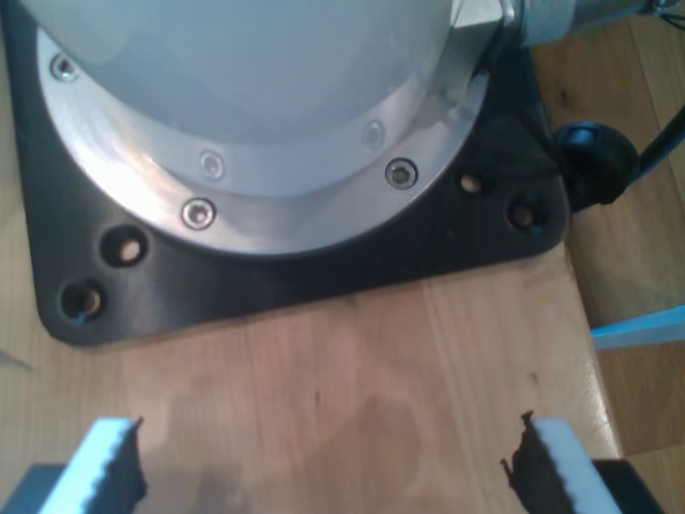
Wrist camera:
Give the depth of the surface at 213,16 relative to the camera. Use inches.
2.8 in
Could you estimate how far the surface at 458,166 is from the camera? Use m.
0.171 m
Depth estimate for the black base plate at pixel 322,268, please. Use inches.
6.7 in
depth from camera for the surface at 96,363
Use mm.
177 mm
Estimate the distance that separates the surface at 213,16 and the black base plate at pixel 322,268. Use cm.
10.3 cm
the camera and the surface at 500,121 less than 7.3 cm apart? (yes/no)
no
